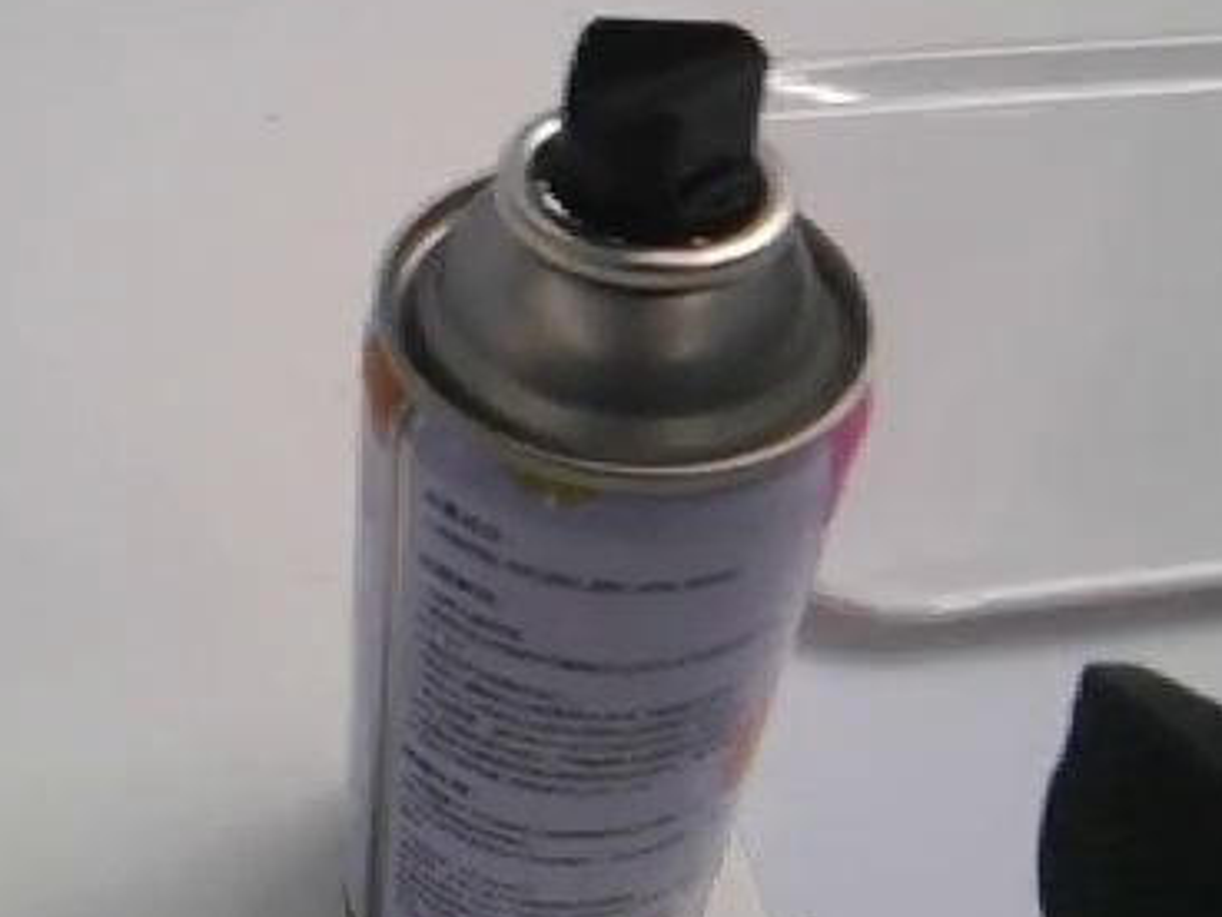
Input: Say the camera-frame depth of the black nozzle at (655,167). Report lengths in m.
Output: Depth: 0.168 m.
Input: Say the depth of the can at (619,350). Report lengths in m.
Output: Depth: 0.174 m.
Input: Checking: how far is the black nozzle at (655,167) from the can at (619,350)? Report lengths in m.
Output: Looks like 0.020 m.
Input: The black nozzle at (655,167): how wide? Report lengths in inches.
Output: About 0.8 in.
